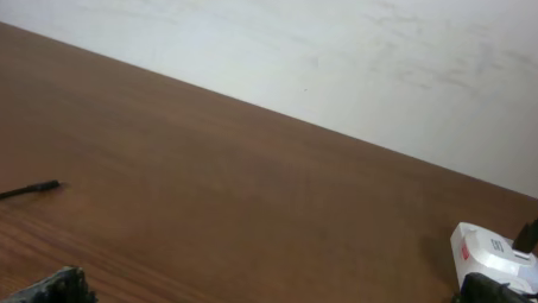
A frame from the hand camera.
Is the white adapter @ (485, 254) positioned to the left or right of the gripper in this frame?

right

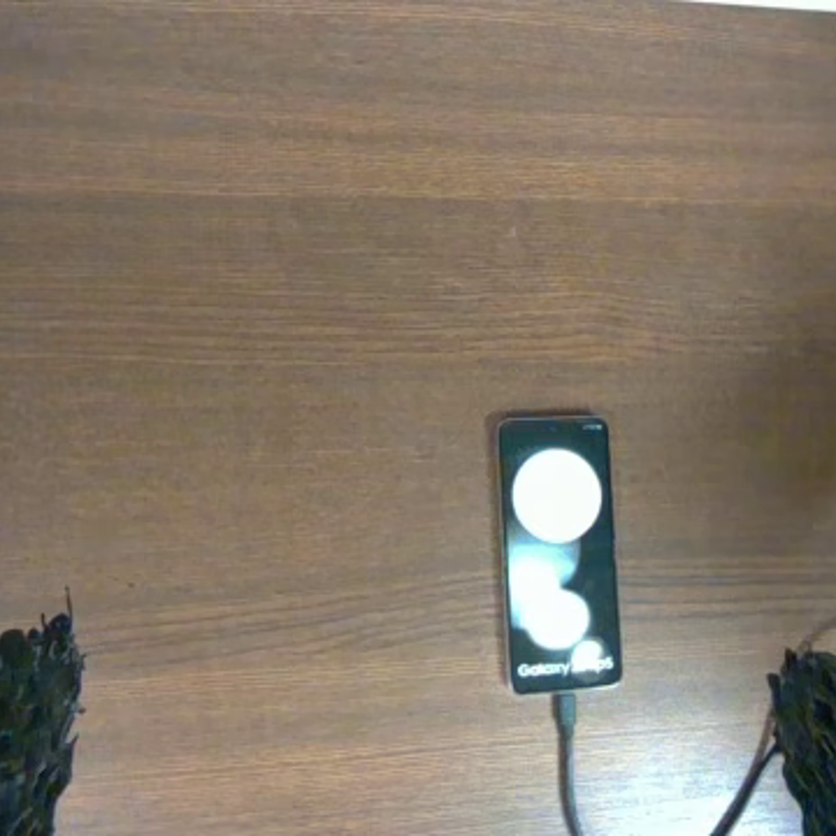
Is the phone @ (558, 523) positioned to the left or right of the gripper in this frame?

right

